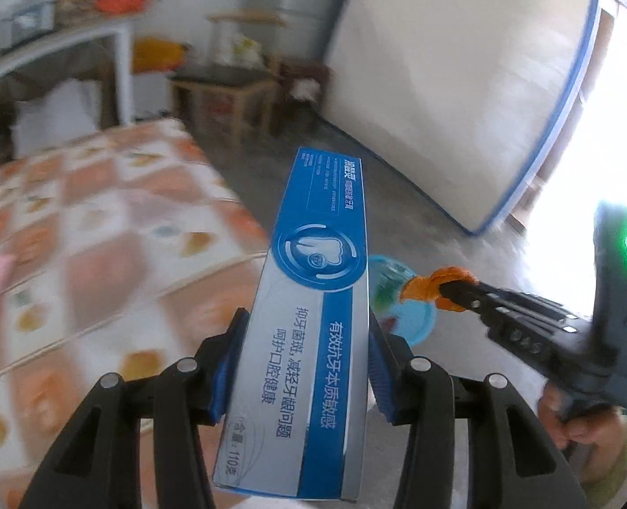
> Where along the depth axis is the surface at 208,120, counting from the camera? No need to be exact. Reply in plain English.
Around 135cm.
> Say the depth of the surface at 235,63. No need to be exact. Reply in plain English.
159cm or so.
> How far is the surface at 179,343 away from the surface at 235,63? No need to be exact. Reply in plain English.
Around 208cm, point to point.
> hey which is further back, the surface at 179,343 or the surface at 434,331
Reply in plain English.
the surface at 434,331
> Depth reading at the surface at 332,252? No need to be exact. Reply in plain English.
Looks like 13cm.
> depth from camera for the surface at 480,132
No need to be exact. Reply in plain English.
I'd estimate 105cm.
> Estimate the distance from the camera to the surface at 460,255. No need to be exact. Reply in plain English.
115cm from the camera.
